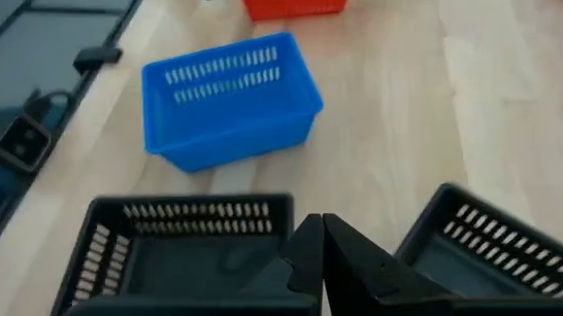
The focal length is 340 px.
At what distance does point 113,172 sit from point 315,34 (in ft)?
0.928

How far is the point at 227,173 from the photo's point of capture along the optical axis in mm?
319

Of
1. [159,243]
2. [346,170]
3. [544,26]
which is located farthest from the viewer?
[544,26]

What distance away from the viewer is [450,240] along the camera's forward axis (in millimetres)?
261

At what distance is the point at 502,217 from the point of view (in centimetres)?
22.1

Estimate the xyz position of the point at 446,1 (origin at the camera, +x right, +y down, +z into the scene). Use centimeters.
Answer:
(21.9, -20.7, 44.2)

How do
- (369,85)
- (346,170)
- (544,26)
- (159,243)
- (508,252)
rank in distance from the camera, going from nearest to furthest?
(508,252) < (159,243) < (346,170) < (369,85) < (544,26)

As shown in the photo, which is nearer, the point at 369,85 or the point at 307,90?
the point at 307,90

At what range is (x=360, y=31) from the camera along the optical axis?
42.1 cm

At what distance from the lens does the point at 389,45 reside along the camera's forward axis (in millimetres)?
402

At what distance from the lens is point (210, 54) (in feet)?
1.104

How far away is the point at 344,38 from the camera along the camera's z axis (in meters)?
0.416

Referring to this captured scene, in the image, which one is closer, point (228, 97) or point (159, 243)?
point (159, 243)

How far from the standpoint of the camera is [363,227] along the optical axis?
0.278 m

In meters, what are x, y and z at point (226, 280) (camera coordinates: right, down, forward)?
(-0.044, 0.097, 0.262)

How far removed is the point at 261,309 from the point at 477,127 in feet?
1.165

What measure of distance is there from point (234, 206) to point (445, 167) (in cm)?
19.6

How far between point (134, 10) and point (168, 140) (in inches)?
10.78

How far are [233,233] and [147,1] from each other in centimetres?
39.7

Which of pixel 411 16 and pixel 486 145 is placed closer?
pixel 486 145

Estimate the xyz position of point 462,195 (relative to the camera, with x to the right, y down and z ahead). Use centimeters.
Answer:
(12.7, 2.6, 23.1)

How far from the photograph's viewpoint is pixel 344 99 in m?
0.360

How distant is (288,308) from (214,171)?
0.966ft
